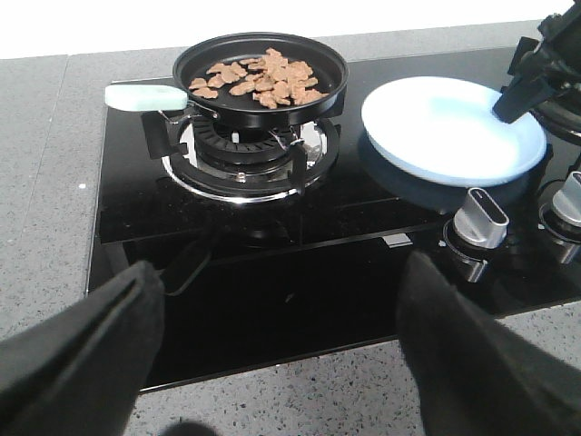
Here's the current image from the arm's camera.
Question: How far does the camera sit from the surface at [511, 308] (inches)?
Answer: 13.1 inches

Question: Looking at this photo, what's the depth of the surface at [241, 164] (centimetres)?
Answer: 42.2 centimetres

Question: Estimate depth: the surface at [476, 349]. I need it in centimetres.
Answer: 8.0 centimetres

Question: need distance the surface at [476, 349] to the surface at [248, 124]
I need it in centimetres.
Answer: 32.0 centimetres

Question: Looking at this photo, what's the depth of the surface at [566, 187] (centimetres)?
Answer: 37.9 centimetres

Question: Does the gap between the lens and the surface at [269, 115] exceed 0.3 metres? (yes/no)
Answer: yes

